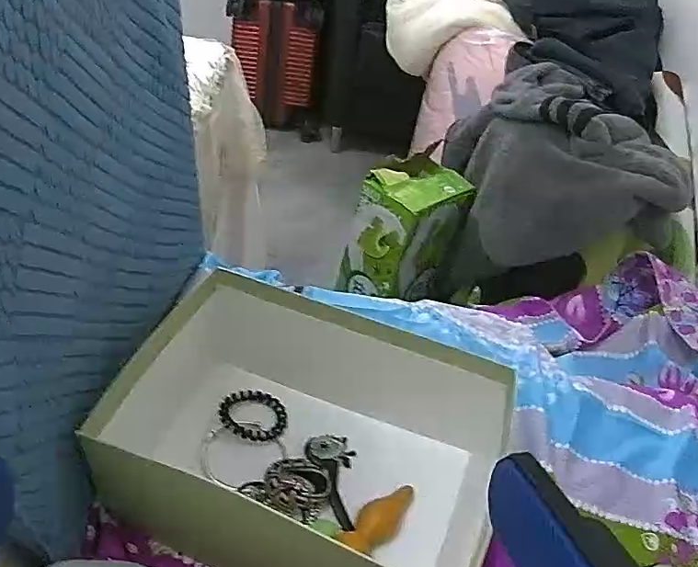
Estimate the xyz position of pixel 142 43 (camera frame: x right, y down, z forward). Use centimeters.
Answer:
(-14.1, -17.3, 35.7)

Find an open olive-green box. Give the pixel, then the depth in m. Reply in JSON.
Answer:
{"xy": [165, 497], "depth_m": 0.312}

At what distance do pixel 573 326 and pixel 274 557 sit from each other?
60.8 cm

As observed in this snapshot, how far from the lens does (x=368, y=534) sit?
0.369 meters

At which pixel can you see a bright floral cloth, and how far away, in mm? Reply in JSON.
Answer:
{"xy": [652, 423], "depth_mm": 527}

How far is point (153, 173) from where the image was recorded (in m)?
0.405

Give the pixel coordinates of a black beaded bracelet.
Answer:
[251, 406]

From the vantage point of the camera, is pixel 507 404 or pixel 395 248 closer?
pixel 507 404

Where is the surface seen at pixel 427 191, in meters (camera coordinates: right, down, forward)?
(0.130, -0.149, 0.915)

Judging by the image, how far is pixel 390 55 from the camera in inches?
55.49

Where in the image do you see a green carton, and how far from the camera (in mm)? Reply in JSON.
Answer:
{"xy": [403, 231], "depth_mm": 885}

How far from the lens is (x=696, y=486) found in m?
0.475

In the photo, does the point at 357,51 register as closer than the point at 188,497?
No

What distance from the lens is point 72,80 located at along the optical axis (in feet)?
0.888

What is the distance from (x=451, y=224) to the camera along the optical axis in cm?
98.1

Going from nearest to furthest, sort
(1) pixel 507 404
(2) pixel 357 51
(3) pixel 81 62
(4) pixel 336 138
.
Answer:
(3) pixel 81 62 < (1) pixel 507 404 < (2) pixel 357 51 < (4) pixel 336 138

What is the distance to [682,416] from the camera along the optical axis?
1.739 ft

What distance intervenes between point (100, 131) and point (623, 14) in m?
1.009

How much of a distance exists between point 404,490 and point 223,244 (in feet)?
1.958

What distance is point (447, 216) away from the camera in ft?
3.132

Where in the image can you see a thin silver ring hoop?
(225,457)

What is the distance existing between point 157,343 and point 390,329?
0.165 metres
